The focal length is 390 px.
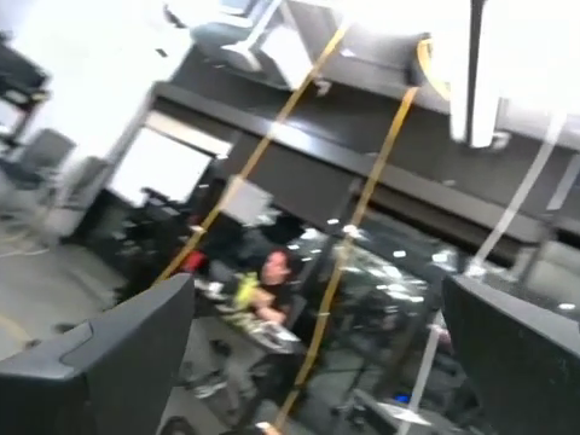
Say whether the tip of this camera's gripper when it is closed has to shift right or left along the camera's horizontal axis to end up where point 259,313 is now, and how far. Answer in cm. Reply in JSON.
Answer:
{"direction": "left", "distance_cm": 22.1}

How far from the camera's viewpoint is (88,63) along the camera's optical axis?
3.986m

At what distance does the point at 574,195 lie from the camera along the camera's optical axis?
2.914 meters

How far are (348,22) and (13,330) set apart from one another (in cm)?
301.5

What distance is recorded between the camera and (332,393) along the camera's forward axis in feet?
11.061

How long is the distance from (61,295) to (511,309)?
3.704 metres

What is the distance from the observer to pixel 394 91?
3.456 m

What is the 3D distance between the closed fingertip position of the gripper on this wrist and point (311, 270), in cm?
351.6

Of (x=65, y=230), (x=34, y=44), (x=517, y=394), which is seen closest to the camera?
(x=517, y=394)

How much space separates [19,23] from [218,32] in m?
1.866

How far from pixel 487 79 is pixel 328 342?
7.872 feet

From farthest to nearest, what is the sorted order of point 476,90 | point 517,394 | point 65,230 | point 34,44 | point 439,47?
point 65,230, point 34,44, point 439,47, point 476,90, point 517,394

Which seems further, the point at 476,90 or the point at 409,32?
the point at 409,32

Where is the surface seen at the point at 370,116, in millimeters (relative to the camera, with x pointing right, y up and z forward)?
(744, 936, 3657)

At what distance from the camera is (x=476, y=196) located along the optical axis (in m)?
3.142

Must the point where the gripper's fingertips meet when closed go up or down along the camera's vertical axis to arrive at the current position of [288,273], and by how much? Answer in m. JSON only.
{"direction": "down", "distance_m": 0.440}

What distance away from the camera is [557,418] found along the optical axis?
0.068 metres

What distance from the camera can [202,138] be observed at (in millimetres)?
4148

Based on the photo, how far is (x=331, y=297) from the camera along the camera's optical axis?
3.531 metres

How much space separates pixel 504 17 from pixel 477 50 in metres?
0.180

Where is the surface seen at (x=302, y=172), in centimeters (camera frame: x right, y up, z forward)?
(12.0, 43.6, 379.0)

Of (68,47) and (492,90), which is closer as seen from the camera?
(492,90)

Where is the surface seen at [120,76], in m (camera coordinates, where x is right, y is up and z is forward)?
(-1.860, 1.541, 4.226)

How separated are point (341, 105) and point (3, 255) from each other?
130.63 inches

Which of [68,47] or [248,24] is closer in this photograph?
[248,24]

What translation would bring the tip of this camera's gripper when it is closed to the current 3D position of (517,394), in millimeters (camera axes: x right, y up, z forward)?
(38, -15, -32)

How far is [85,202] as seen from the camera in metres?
4.403
